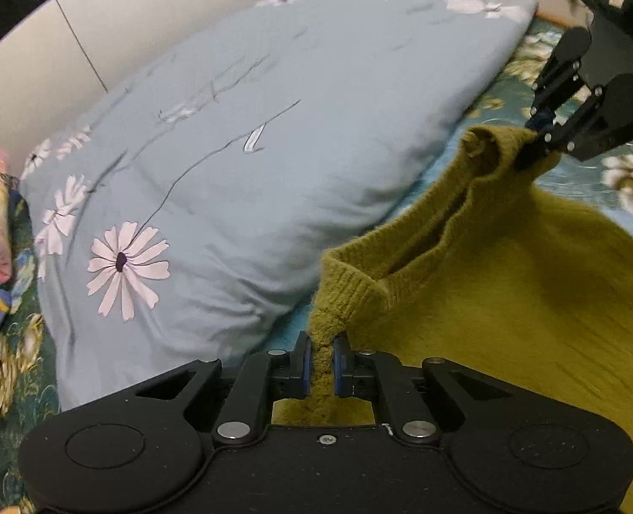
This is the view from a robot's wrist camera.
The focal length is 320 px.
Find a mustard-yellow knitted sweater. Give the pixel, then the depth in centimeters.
(515, 283), 25.8 centimeters
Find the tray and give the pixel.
no tray in this image
